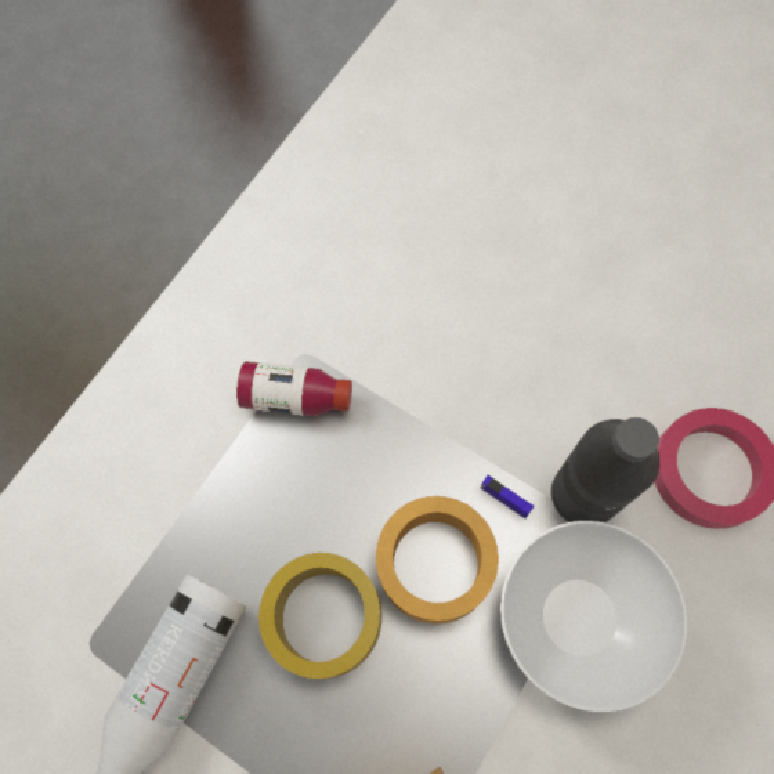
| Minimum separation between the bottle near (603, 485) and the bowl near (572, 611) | 0.6 cm |
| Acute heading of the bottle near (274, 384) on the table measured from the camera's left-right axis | 7° |
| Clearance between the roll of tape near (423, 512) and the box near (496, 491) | 2.9 cm |
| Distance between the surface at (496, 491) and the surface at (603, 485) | 13.1 cm |
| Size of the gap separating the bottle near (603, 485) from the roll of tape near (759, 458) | 3.4 cm |
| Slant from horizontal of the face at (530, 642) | 41° |
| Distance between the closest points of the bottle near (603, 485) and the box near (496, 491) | 2.2 cm |
